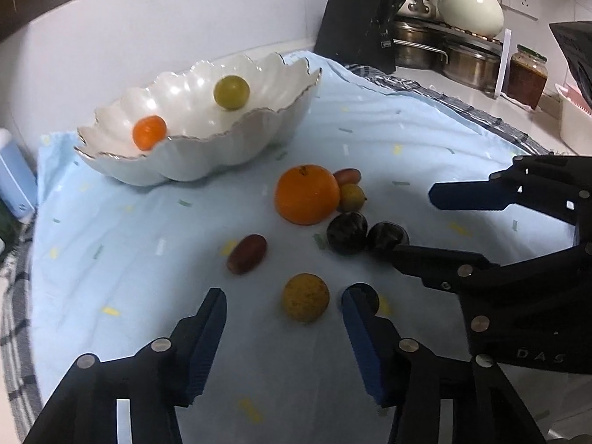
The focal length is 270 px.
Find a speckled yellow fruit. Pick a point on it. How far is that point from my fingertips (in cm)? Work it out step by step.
Where the fingertips would meet: at (283, 295), depth ≈ 13.1 cm
Speckled yellow fruit: at (306, 297), depth ≈ 13.9 cm
Ahead = object depth - fingertip depth = 13.9 - 13.1 = 0.8 cm
Right of the fingertips ≈ 1.2 cm
Down from the fingertips ≈ 0.4 cm
Distance = √(ahead² + right² + down²) = √(0.8² + 1.2² + 0.4²) = 1.5 cm
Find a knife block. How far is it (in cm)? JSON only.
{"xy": [358, 22], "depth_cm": 38.5}
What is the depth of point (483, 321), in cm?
7.1
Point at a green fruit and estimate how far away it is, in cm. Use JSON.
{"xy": [231, 92], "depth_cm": 31.4}
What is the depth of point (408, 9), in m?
0.414
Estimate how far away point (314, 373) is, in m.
0.125
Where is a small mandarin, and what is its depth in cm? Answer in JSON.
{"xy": [149, 132], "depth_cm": 27.4}
